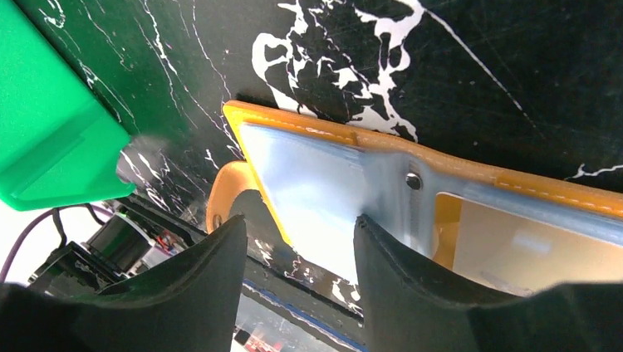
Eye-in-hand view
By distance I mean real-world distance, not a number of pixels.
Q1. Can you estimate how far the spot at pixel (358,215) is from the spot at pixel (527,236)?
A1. 5.9 cm

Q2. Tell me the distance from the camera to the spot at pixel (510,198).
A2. 9.3 cm

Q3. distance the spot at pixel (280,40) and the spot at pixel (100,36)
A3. 11.0 cm

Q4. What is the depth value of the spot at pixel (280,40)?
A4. 10.7 cm

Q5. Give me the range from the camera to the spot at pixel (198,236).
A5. 36.5 cm

